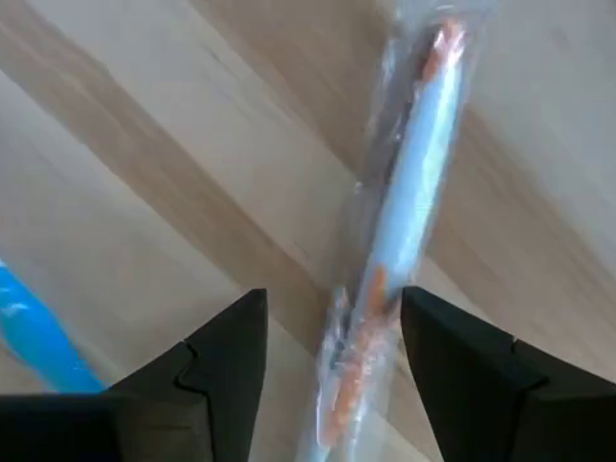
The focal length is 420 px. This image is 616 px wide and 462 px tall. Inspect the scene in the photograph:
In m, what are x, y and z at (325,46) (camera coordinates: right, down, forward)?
(0.004, -0.045, 0.101)

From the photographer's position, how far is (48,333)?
0.117 m

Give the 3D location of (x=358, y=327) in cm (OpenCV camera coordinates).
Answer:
(1.4, 2.7, 11.8)

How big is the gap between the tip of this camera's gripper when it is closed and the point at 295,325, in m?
0.019

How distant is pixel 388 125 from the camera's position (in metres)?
0.106

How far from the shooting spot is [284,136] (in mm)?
106

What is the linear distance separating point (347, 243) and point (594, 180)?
0.069 metres

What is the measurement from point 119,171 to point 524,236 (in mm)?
111

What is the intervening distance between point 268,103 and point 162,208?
4.0 cm

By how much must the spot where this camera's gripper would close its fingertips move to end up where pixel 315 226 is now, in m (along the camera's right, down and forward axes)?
(-0.007, -0.020, 0.004)

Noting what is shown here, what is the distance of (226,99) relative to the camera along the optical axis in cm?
10.3

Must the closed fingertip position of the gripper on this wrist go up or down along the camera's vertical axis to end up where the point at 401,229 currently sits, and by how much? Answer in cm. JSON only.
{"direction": "up", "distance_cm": 1.9}

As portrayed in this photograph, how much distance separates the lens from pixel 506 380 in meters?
0.061

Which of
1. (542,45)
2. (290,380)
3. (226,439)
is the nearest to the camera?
(226,439)

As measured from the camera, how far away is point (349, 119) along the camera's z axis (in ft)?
0.346

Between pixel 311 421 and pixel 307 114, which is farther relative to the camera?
pixel 311 421

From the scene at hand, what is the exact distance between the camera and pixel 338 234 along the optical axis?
11.4 centimetres

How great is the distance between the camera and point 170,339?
121 millimetres

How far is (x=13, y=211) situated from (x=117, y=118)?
1.52 inches

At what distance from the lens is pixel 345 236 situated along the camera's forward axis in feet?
0.375

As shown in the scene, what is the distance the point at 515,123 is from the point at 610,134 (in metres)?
0.026

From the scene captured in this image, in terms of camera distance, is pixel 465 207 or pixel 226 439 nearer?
pixel 226 439

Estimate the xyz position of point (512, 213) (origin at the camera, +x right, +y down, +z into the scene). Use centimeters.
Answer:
(5.6, -0.5, 11.4)

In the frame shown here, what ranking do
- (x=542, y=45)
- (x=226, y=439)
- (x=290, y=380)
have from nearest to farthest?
(x=226, y=439)
(x=542, y=45)
(x=290, y=380)

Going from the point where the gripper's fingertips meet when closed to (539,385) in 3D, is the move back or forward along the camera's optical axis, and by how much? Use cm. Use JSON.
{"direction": "back", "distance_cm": 5.1}

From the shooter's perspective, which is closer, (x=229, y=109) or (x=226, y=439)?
(x=226, y=439)
